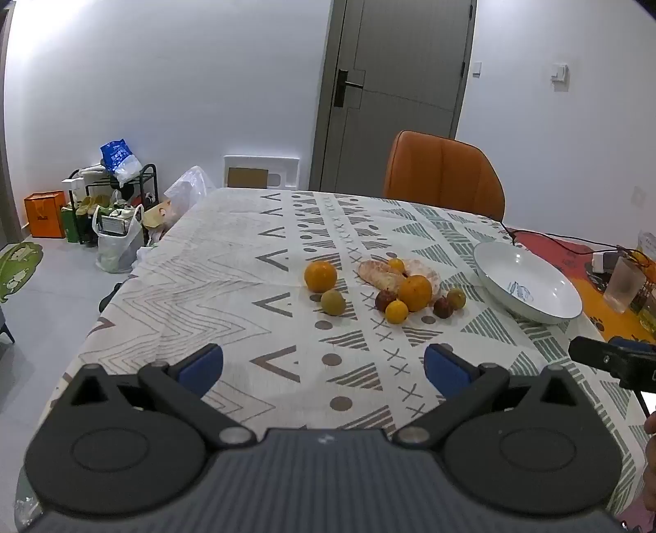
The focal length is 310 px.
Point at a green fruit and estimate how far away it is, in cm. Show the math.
Position in the image: (332, 302)
Endpoints: (325, 292), (340, 314)
Size in the image = sqrt((340 - 325)^2 + (314 - 292)^2) = 27 px
Physical size: about 2.9 cm
Depth = focal length * physical size / size in the image = 310 * 2.9 / 27 = 33.3 cm
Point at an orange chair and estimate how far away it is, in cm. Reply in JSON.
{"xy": [443, 174], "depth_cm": 93.6}
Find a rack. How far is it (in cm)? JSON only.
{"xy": [153, 179], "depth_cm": 165.8}
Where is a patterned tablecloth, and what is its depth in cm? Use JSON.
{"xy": [229, 287], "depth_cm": 34.2}
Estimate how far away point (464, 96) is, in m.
1.550
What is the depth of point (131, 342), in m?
0.245
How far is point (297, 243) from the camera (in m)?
0.444
